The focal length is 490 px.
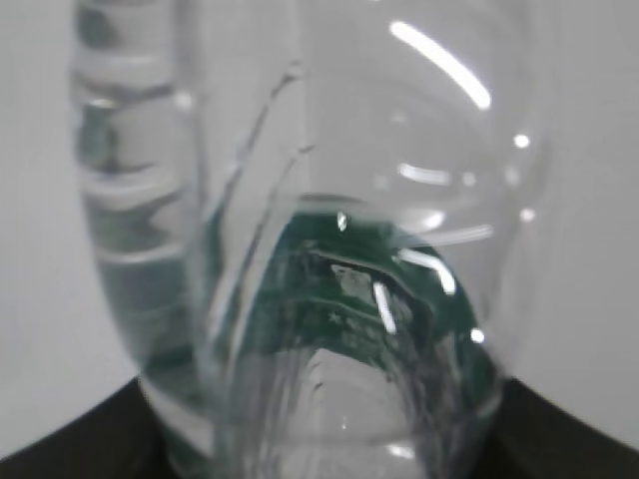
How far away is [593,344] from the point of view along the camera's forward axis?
0.325 m

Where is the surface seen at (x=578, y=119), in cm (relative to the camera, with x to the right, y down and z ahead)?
(17.5, -7.0, 33.6)

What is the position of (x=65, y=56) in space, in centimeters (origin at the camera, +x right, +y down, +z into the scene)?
(-15.2, -9.8, 29.2)

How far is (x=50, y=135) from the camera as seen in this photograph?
0.925ft

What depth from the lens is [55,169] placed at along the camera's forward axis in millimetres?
287

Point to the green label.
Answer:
(329, 289)

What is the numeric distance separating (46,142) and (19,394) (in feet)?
0.454

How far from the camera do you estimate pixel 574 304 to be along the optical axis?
324 millimetres

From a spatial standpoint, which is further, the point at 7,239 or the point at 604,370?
the point at 604,370

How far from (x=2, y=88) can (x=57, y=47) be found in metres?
0.053

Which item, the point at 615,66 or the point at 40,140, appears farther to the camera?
the point at 615,66

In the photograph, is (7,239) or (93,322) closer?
(7,239)

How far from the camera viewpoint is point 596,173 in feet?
1.091

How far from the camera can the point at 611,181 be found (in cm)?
33.3

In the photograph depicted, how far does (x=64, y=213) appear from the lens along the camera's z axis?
0.973 ft

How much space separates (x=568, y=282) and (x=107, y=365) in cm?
32.1

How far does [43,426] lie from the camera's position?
0.932 ft

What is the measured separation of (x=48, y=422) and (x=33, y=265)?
3.71 inches
